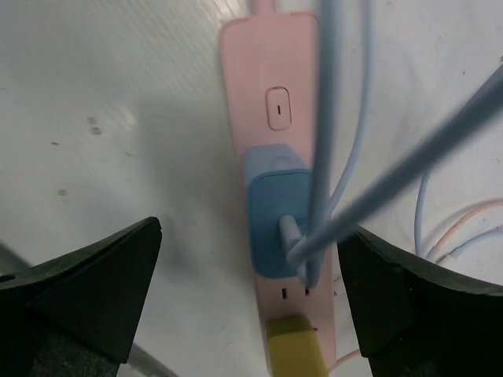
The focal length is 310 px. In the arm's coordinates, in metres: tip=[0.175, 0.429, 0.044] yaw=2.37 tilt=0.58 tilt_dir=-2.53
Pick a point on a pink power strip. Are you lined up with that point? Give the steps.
Pink power strip: pixel (268, 49)
Where the gripper would land: (246, 225)
Error right in the image: about 0.010 m
Error up in the image: about 0.078 m
Image right, in the arm's axes = (cos(yaw), sin(yaw)) = (cos(2.37), sin(2.37)) = (-0.717, 0.697)
Image up, in the arm's axes = (-sin(yaw), cos(yaw)) = (-0.697, -0.717)
Move = error right * image right + error up * image up = 0.010 * (-0.717, 0.697) + 0.078 * (-0.697, -0.717) = (-0.062, -0.049) m
Goal = tip + move = (0.175, 0.429) + (-0.062, -0.049) = (0.113, 0.380) m
Distance to move = sqrt((-0.062)^2 + (-0.049)^2) = 0.079 m
Lined up (within 0.02 m)? 0.079 >= 0.02, so no
